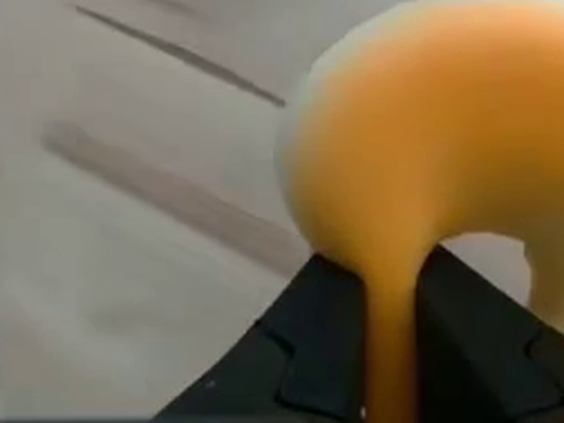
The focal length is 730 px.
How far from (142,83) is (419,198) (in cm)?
15.2

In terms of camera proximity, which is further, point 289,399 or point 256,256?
point 256,256

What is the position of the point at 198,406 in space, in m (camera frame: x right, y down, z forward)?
(-0.007, 0.016, 0.063)

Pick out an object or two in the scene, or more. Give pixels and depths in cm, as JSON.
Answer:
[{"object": "yellow-orange toy doughnut", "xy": [540, 189], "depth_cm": 10.1}]

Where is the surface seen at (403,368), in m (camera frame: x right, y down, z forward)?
(0.015, 0.019, 0.092)

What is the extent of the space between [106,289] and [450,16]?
157mm

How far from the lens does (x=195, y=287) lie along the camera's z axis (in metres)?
0.222

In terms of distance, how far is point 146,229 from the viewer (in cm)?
22.6

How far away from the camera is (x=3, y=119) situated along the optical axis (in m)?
0.236

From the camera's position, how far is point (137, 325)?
22.3 cm

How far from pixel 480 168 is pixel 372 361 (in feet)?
0.099

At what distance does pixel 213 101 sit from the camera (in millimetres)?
227

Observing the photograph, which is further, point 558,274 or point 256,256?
point 256,256

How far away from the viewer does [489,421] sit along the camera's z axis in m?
0.063

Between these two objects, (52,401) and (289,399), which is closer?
(289,399)

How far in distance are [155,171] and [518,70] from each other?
14.9 centimetres

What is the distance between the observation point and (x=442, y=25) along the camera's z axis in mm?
96

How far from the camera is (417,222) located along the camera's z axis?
9.8 centimetres
